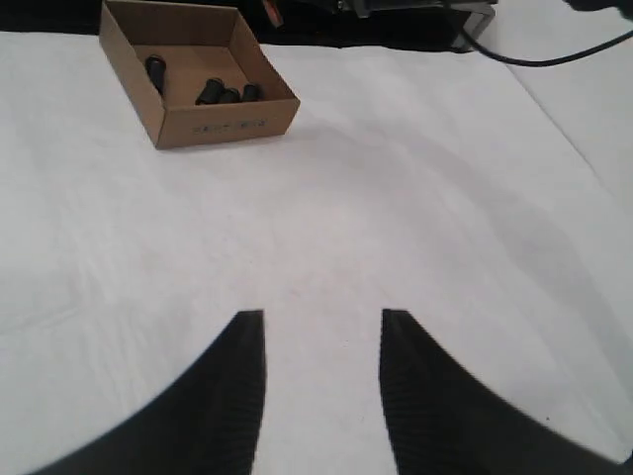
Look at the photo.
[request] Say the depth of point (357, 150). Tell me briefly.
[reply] Seen from the camera, point (357, 150) lies at a depth of 22.8 inches.
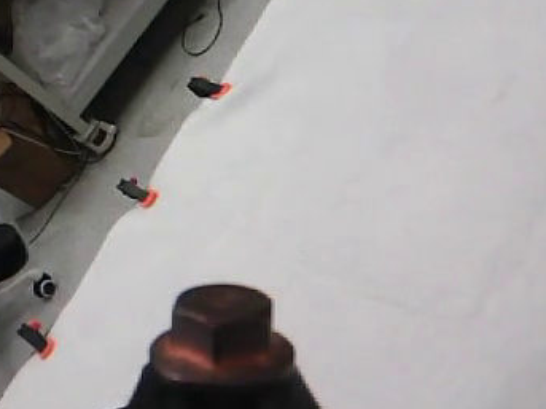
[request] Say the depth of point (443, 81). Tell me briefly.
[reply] Seen from the camera, point (443, 81) lies at a depth of 22.5 inches.
